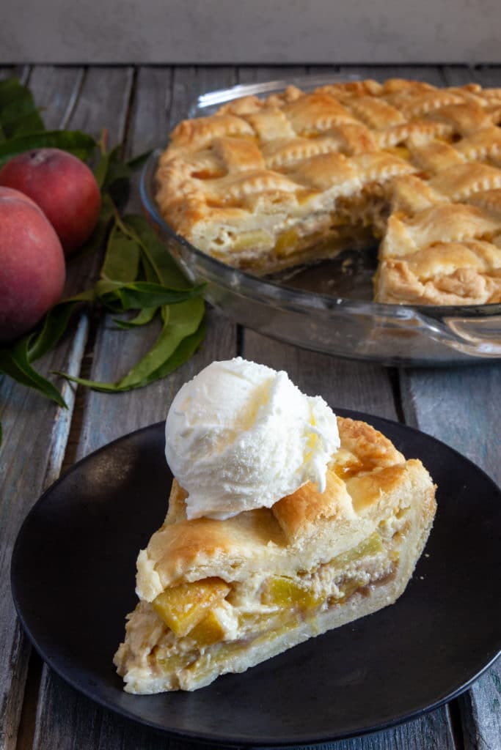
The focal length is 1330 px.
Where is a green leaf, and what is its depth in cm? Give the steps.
Position in the image: (162, 350)
Edge pixels: (103, 391), (202, 317)
Apparent size = √((202 - 103)² + (391 - 317)²) = 124 px
True size ≈ 5.5 cm
Distance = focal length × true size / apparent size = 1330 × 5.5 / 124 = 59.0 cm
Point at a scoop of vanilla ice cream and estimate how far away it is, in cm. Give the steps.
Position in the image: (246, 438)
Edge pixels: (165, 451), (337, 423)
Apparent size = √((337 - 165)² + (451 - 423)²) = 174 px
True size ≈ 5.7 cm
Distance = focal length × true size / apparent size = 1330 × 5.7 / 174 = 43.6 cm
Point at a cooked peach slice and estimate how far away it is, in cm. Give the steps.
Position in the image: (189, 603)
Edge pixels: (162, 618), (227, 584)
Apparent size = √((227 - 162)² + (618 - 584)²) = 73 px
True size ≈ 2.3 cm
Distance = focal length × true size / apparent size = 1330 × 2.3 / 73 = 41.9 cm
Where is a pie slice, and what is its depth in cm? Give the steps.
Position in the image: (276, 568)
Edge pixels: (114, 661), (430, 478)
Apparent size = √((430 - 114)² + (661 - 478)²) = 365 px
True size ≈ 12.0 cm
Distance = focal length × true size / apparent size = 1330 × 12.0 / 365 = 43.7 cm
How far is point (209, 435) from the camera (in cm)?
42.9
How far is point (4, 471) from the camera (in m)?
0.530
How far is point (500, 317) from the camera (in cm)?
53.2
